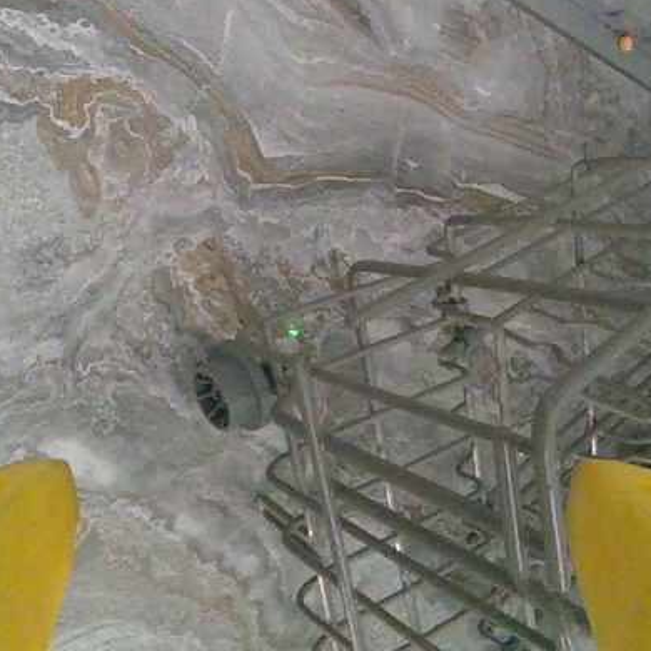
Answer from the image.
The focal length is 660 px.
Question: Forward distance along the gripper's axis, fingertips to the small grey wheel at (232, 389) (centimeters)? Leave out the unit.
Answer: 12.4

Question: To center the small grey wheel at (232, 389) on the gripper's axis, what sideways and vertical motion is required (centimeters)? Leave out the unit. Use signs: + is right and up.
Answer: (-3.1, -7.6)

